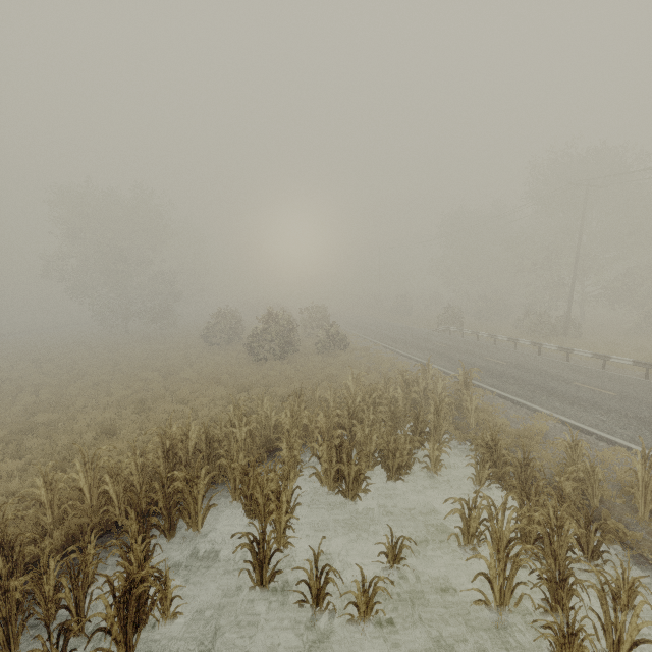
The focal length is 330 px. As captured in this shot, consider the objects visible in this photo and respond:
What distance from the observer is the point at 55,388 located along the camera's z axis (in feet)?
56.3

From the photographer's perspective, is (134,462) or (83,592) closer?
(83,592)

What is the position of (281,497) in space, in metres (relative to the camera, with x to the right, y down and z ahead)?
(-0.90, 3.48, 6.61)

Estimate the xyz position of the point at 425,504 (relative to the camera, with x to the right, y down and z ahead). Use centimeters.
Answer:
(259, 466, 850)

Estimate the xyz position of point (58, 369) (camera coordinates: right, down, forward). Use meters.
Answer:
(-19.10, 3.09, 23.28)

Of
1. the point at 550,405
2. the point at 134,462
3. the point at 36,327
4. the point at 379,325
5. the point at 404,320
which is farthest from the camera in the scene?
the point at 36,327

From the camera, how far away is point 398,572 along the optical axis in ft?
20.5

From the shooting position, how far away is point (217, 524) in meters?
7.75

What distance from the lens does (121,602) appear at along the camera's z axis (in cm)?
475

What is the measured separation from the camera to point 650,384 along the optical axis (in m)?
14.5

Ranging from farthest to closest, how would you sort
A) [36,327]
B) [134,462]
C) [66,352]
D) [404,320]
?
[36,327] → [404,320] → [66,352] → [134,462]

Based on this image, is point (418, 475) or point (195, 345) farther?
point (195, 345)

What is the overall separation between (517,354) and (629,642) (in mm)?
19060

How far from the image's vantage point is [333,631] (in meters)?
5.54

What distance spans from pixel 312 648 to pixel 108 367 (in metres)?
22.6

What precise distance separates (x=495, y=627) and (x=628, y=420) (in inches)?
368

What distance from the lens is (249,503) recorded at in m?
7.63

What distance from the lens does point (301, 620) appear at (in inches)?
224

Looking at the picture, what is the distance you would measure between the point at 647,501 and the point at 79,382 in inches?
966

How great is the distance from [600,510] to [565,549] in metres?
2.33

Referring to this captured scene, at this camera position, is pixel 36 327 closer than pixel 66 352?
No

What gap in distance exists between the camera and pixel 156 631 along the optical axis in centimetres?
547
